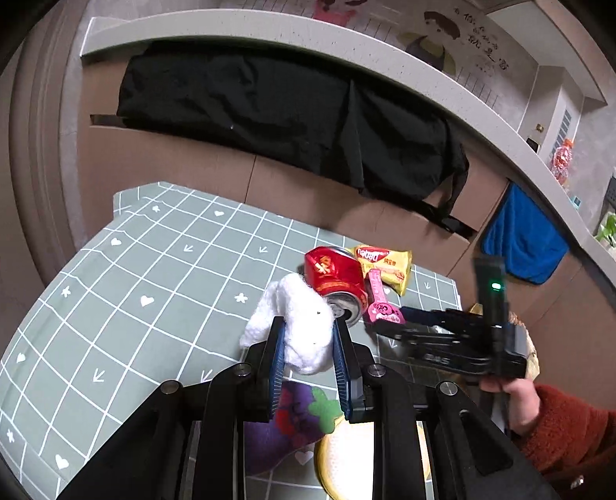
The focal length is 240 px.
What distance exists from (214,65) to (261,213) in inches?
10.53

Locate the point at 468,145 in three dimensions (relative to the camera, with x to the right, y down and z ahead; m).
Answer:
(0.269, -0.180, 0.310)

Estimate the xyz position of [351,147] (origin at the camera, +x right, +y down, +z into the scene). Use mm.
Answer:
(60, -142, 307)

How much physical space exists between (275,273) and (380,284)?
0.472 feet

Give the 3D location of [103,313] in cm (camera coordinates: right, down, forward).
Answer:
(-20.2, 6.0, 16.7)

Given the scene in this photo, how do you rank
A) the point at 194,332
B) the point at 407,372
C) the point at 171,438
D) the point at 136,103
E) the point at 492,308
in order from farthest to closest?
the point at 136,103 > the point at 407,372 > the point at 194,332 > the point at 492,308 > the point at 171,438

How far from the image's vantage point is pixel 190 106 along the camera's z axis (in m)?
0.30

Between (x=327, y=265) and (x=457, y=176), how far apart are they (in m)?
0.27

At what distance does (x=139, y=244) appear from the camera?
0.25m

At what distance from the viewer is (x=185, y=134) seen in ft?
1.15

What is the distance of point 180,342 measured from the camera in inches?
7.25

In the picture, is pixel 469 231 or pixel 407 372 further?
pixel 469 231

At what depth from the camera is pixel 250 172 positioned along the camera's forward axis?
1.257 ft

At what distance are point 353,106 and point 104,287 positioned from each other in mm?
388

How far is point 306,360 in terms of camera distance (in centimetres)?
9.6

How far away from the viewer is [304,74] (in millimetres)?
278

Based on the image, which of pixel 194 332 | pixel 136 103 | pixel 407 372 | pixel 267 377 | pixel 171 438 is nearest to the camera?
pixel 171 438

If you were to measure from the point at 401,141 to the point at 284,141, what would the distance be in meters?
0.18

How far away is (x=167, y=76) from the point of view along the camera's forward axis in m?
0.28

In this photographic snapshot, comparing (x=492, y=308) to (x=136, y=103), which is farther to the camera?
(x=136, y=103)

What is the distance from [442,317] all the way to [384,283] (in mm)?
119

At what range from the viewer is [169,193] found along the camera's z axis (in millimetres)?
361

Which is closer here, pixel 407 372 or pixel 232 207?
pixel 407 372
